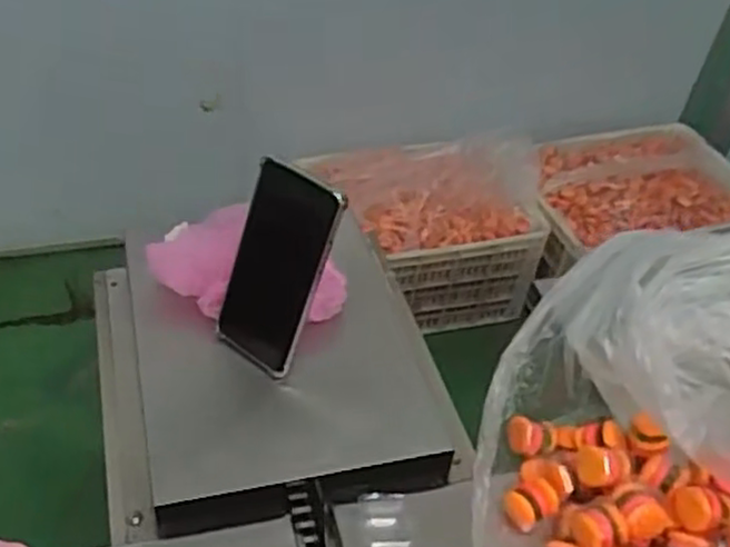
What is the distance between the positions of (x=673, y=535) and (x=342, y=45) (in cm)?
88.8

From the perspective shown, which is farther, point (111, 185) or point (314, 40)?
point (111, 185)

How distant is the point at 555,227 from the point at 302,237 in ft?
3.77

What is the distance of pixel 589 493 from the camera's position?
1.966 ft

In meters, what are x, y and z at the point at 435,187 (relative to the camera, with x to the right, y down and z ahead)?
(0.131, -0.165, 1.528)

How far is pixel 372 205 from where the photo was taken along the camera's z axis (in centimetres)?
157.4

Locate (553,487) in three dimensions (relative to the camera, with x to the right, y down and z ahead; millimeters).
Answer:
(137, 157, 602)

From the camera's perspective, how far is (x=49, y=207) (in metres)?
1.59

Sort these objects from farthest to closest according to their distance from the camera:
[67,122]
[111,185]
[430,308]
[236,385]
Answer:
[430,308]
[111,185]
[67,122]
[236,385]

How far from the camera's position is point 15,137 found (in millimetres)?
1395

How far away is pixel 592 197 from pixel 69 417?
45.96 inches

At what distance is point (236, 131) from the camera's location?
4.896ft

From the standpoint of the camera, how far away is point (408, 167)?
1.64 m

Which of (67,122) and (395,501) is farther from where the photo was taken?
(67,122)

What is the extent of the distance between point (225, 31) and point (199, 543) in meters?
0.91

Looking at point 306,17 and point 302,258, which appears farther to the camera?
point 306,17

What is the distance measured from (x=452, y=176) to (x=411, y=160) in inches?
3.81

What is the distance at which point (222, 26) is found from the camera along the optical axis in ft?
4.07

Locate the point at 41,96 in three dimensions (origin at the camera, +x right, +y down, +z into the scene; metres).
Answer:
(-0.568, -0.312, 1.330)

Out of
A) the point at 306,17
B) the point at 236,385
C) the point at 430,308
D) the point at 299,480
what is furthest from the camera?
the point at 430,308

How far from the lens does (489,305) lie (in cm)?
174.7

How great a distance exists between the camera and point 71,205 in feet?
5.27

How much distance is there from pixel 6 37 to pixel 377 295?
32.99 inches
